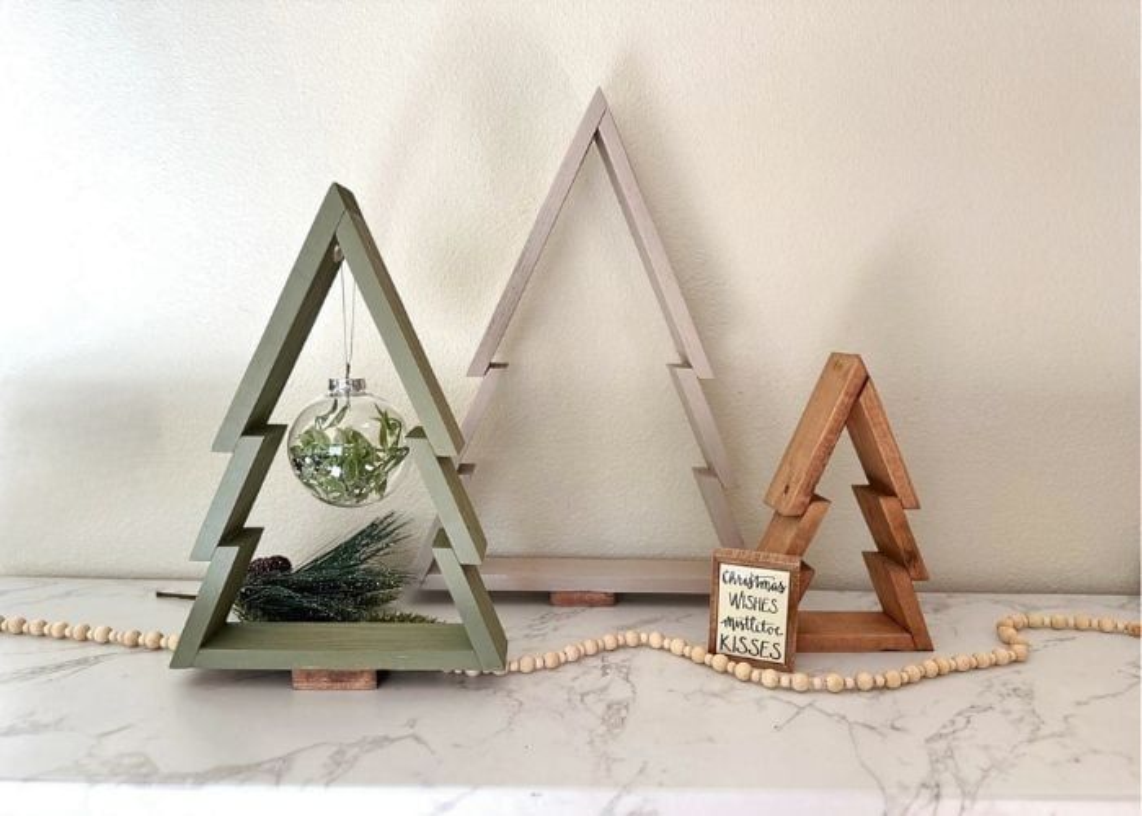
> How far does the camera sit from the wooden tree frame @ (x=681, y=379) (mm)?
1024 mm
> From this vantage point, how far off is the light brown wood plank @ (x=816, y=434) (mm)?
933 mm
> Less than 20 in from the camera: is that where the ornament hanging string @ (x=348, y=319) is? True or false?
false
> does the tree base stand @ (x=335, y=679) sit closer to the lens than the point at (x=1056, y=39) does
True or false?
true
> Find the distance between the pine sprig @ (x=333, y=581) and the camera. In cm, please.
94.5 cm
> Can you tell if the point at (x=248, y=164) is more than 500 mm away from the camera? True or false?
true
